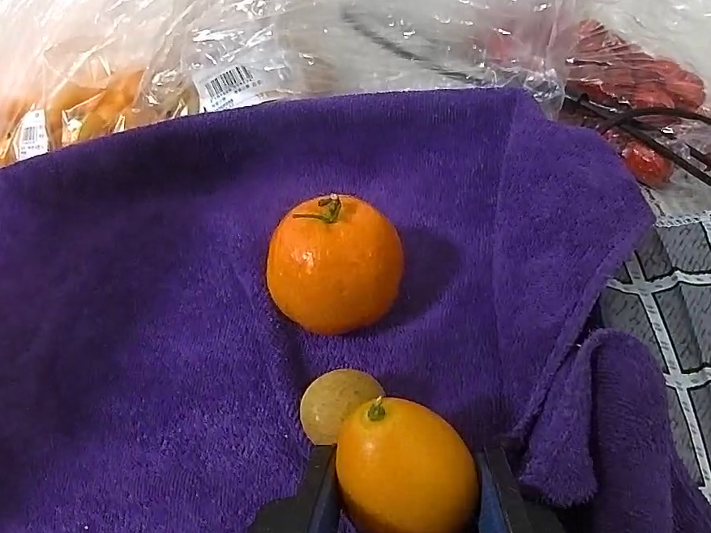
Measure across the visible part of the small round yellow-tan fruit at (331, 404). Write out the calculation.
Actual span ≈ 2.2 cm
Opposite edges: (304, 431), (364, 372)
Span in pixels = √((364 − 304)² + (431 − 372)²) = 84 px
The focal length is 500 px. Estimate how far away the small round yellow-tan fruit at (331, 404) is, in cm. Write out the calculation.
Depth = focal length × actual span / span in pixels = 500 × 2.2 / 84 = 13.1 cm
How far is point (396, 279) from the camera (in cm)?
15.0
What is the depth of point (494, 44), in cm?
19.1
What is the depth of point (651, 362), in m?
0.112
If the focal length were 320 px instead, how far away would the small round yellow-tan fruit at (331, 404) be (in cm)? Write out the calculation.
Depth = focal length × actual span / span in pixels = 320 × 2.2 / 84 = 8.4 cm
